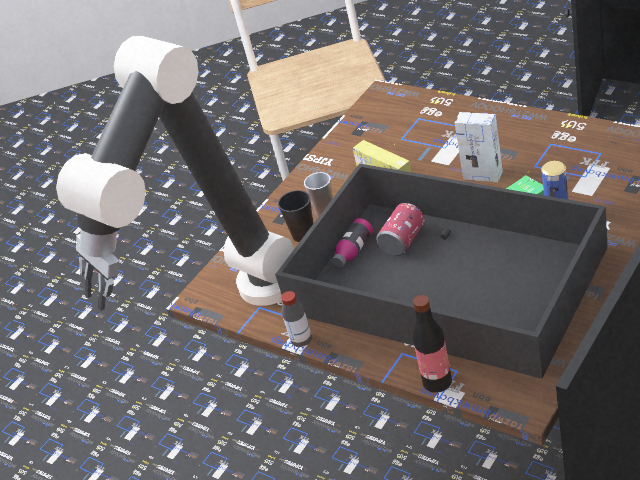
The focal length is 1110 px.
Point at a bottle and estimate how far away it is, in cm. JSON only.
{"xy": [295, 320], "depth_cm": 233.5}
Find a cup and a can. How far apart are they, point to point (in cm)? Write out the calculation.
Cup: pixel (296, 213), depth ≈ 257.8 cm
Can: pixel (400, 229), depth ≈ 250.1 cm
Offset in the image plane ≈ 24.0 cm
Depth offset = 257.8 - 250.1 = 7.7 cm
Total distance = √(offset in the image plane² + depth offset²) = √(24.0² + 7.7²) = 25.2 cm
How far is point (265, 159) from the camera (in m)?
4.287
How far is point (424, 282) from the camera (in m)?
2.454
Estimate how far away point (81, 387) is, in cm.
354.9
